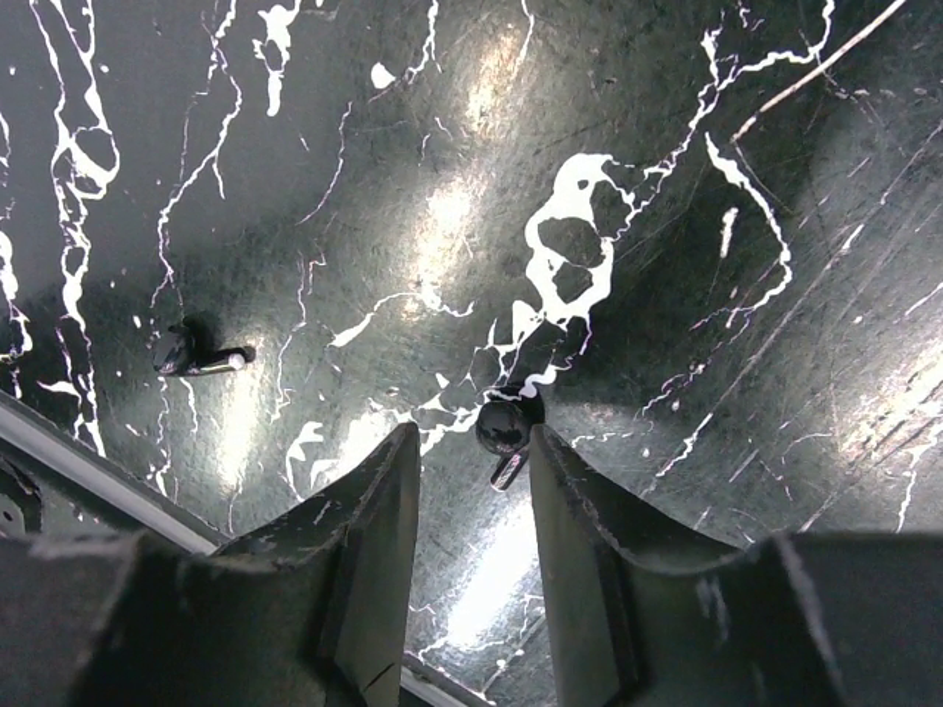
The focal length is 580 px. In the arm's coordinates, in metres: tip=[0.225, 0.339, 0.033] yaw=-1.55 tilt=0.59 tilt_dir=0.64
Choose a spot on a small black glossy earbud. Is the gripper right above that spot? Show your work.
Small black glossy earbud: pixel (174, 352)
Spot straight below the gripper: (491, 408)
Offset right in the image ~ -0.112 m
Offset up in the image ~ 0.004 m
Image right, in the arm's axes = (cos(yaw), sin(yaw)) = (cos(-1.55), sin(-1.55)) = (0.021, -1.000)
Image up, in the arm's axes = (-sin(yaw), cos(yaw)) = (1.000, 0.021)
Move = offset right * image right + offset up * image up = -0.112 * (0.021, -1.000) + 0.004 * (1.000, 0.021) = (0.002, 0.112) m
Goal = tip + move = (0.225, 0.339) + (0.002, 0.112) = (0.227, 0.451) m
Length of the move = sqrt(0.002**2 + 0.112**2) = 0.112 m
Lined up (within 0.02 m)? 0.112 >= 0.02, so no
